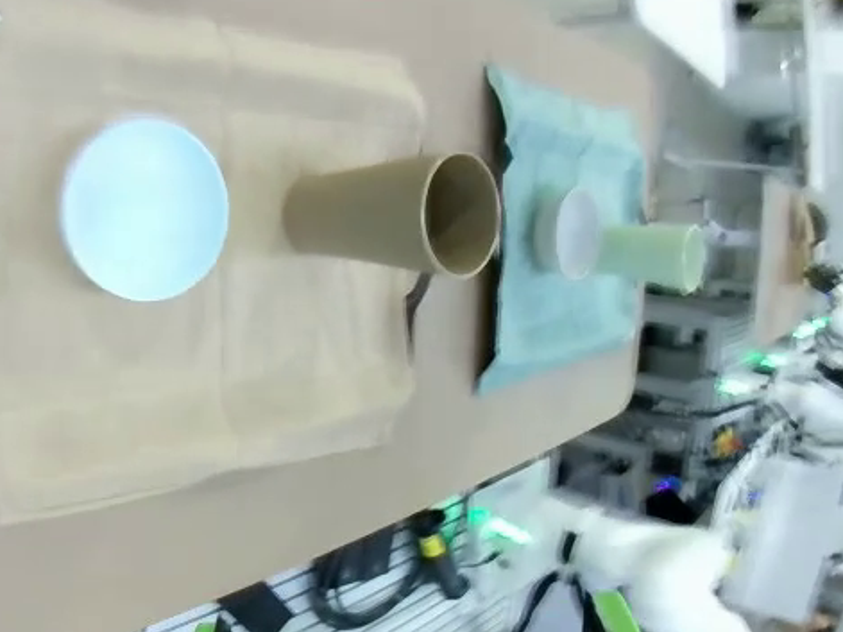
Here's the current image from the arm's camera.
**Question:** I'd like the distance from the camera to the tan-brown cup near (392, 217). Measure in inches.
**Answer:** roughly 16.2 inches

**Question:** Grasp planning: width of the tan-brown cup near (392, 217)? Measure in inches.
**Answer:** roughly 2.8 inches

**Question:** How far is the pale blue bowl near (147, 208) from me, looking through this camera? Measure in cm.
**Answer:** roughly 38.7 centimetres

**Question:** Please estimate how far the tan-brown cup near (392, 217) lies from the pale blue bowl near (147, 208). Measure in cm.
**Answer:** roughly 15.9 centimetres

